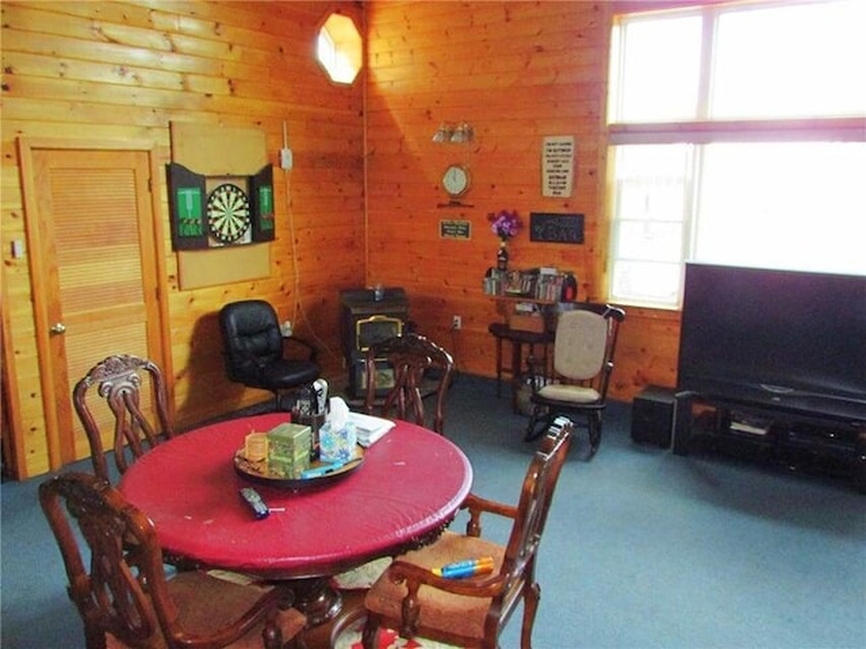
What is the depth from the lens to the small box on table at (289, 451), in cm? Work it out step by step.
Edge pixels: (289, 422), (289, 479)
True size across the view: about 19.2 cm
Apparent size = 479 - 422 = 57 px
Focal length: about 720 px
Depth = focal length * true size / apparent size = 720 * 19.2 / 57 = 242.5 cm
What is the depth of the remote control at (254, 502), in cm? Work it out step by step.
Edge pixels: (244, 487), (266, 517)
True size across the view: about 11.8 cm
Apparent size = sqrt((266 - 244)^2 + (517 - 487)^2) = 37 px
Depth = focal length * true size / apparent size = 720 * 11.8 / 37 = 229.6 cm
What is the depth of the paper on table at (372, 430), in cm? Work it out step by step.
Edge pixels: (352, 423), (395, 424)
True size across the view: about 17.2 cm
Apparent size = sqrt((395 - 352)^2 + (424 - 423)^2) = 43 px
Depth = focal length * true size / apparent size = 720 * 17.2 / 43 = 288.0 cm
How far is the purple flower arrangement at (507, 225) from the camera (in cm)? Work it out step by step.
Edge pixels: (488, 221), (522, 221)
True size across the view: about 27.0 cm
Apparent size = 522 - 488 = 34 px
Depth = focal length * true size / apparent size = 720 * 27.0 / 34 = 571.8 cm
